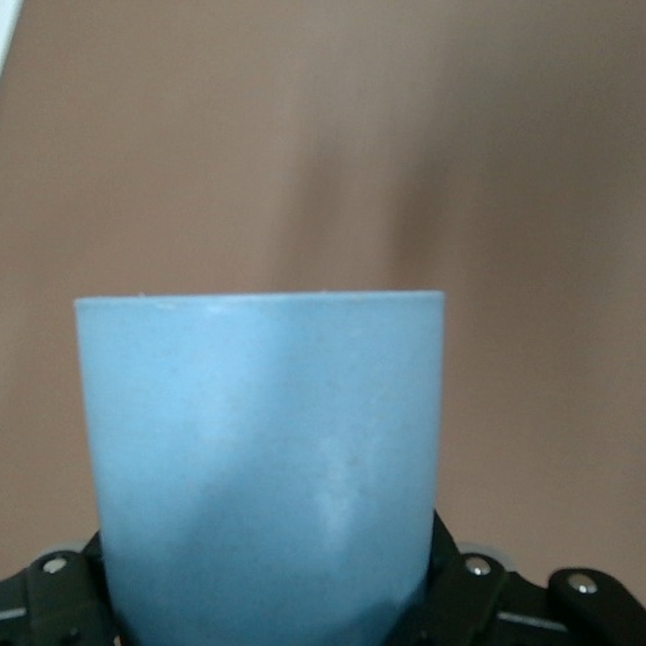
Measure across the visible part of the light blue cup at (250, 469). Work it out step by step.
Real span ≈ 6.7 cm
Edges: (93, 469), (435, 469)
Apparent span = 435 - 93 = 342 px
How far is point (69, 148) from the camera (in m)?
0.544
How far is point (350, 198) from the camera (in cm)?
50.3
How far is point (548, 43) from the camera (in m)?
0.492
